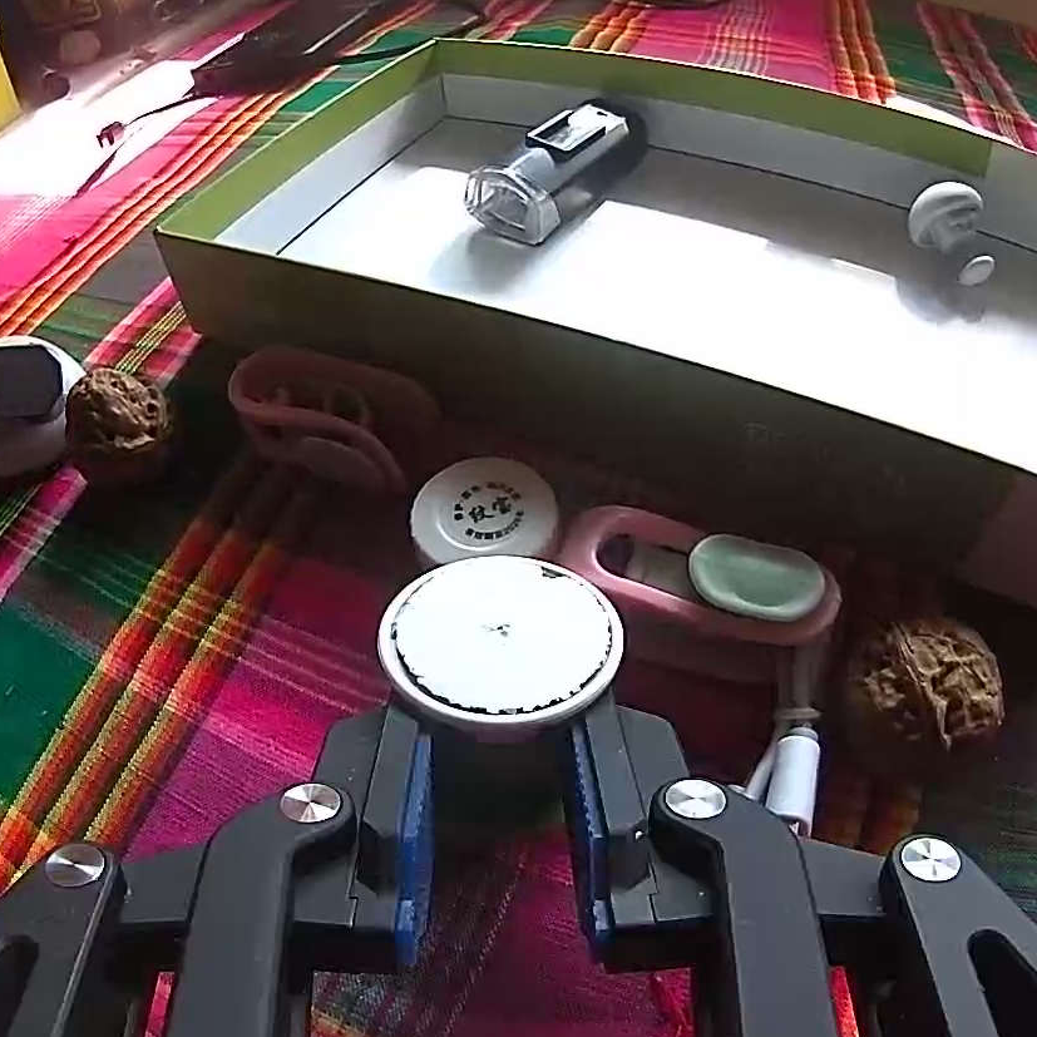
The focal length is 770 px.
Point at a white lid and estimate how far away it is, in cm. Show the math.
Pixel: (484, 504)
Endpoints: (411, 515), (556, 503)
Apparent span = sqrt((556 - 411)^2 + (515 - 503)^2) = 145 px
True span ≈ 2.6 cm
Depth = focal length * true span / apparent span = 770 * 2.6 / 145 = 13.8 cm
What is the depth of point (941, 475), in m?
0.121
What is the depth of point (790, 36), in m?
0.347
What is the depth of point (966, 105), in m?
0.289
